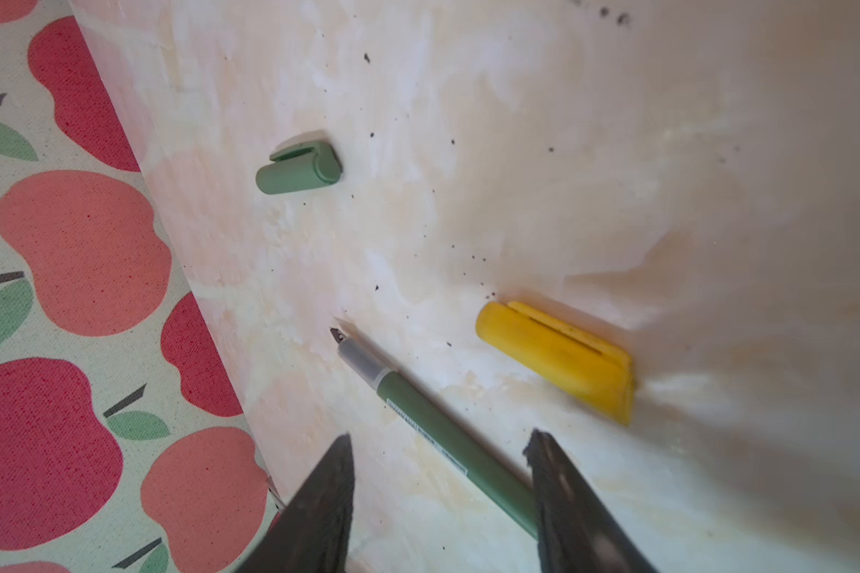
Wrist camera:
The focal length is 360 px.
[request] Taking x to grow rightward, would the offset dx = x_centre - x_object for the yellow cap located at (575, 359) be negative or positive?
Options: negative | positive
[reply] negative
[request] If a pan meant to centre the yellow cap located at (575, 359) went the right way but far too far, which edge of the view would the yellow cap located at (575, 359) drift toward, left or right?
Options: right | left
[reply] left
